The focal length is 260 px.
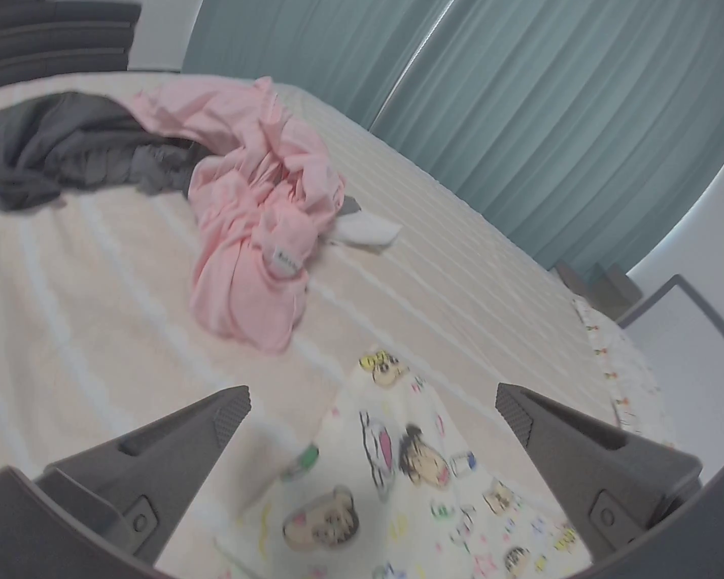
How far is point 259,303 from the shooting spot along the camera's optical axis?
19.7 cm

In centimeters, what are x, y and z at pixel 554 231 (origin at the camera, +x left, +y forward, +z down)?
(-102.2, 116.6, -28.5)

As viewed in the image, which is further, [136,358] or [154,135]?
[154,135]

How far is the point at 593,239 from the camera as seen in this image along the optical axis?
3.629 ft

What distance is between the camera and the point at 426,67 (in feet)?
3.149

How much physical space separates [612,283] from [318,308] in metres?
1.557

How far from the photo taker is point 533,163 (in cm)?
102.9

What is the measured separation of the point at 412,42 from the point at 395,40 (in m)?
0.086

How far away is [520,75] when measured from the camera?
0.830m

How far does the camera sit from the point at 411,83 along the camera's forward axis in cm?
102.7

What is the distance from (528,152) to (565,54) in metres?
0.520

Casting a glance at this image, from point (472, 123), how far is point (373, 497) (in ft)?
4.521

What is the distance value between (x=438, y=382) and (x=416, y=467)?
0.358ft

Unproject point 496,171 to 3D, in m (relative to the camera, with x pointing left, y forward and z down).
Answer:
(-0.664, 1.118, -0.569)

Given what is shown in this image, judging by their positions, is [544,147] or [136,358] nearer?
[136,358]

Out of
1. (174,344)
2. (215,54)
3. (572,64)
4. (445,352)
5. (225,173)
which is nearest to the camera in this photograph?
(174,344)

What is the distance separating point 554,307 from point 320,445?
832 millimetres

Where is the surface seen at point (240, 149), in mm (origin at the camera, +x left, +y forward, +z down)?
(120, 221, -134)

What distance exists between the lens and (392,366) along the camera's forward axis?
0.881 ft

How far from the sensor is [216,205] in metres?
0.201

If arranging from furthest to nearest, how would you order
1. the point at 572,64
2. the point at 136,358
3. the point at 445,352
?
the point at 572,64 > the point at 445,352 > the point at 136,358

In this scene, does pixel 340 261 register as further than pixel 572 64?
No

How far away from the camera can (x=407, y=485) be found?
18.5 cm
